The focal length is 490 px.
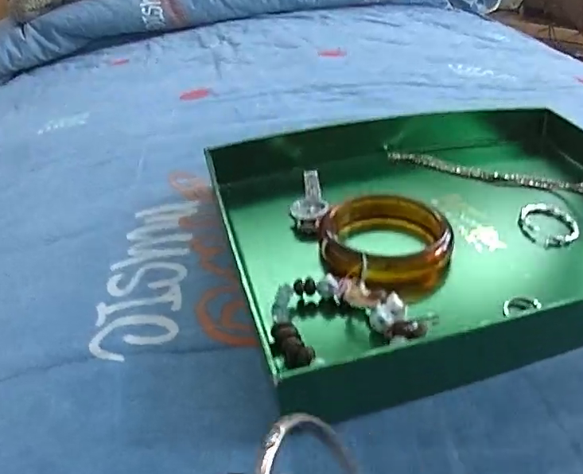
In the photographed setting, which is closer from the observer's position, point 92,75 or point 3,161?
point 3,161

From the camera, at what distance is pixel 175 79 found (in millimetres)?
693

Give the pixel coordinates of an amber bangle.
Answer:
[381, 244]

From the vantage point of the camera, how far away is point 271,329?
0.221 metres

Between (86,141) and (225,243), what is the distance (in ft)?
1.009

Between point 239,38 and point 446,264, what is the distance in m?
0.786

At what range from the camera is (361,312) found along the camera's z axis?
0.235 meters

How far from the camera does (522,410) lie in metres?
0.182

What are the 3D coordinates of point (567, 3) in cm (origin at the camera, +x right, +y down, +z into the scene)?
(101.0, -94.1, 147.0)

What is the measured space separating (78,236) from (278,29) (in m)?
0.773

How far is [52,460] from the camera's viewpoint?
0.182 meters

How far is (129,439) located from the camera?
7.43 inches

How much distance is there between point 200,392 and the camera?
0.677ft

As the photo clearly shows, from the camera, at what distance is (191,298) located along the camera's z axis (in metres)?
0.257

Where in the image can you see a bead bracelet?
[347, 301]

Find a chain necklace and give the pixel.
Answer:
[491,174]

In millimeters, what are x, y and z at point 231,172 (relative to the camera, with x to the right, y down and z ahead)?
(-42, -48, 354)

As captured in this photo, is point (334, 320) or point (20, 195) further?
point (20, 195)

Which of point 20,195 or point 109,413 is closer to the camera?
point 109,413

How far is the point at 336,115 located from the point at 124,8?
91.6 centimetres

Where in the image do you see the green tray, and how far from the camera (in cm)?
(507, 348), 18.9 cm
